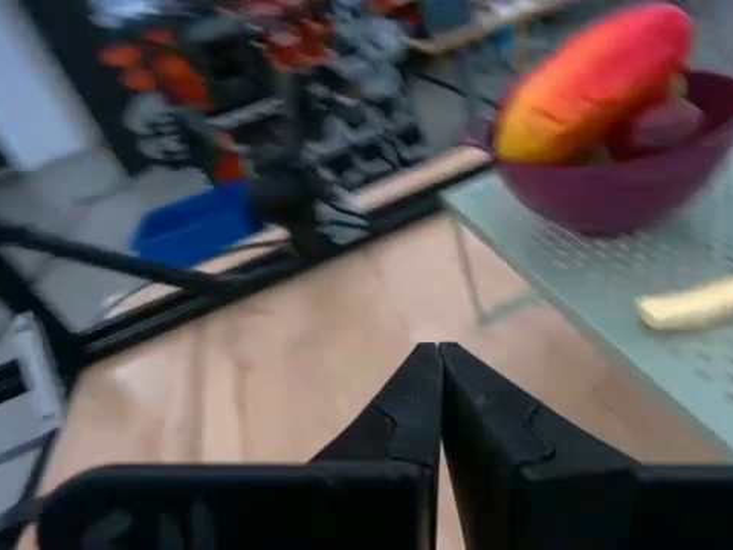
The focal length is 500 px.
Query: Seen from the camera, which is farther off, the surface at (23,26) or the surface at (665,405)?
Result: The surface at (23,26)
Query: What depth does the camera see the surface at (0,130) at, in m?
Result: 4.268 meters
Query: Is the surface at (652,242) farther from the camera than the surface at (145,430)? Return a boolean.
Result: False
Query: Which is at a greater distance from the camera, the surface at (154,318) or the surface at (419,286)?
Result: The surface at (154,318)
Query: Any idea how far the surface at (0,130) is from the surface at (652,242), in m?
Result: 5.277 meters
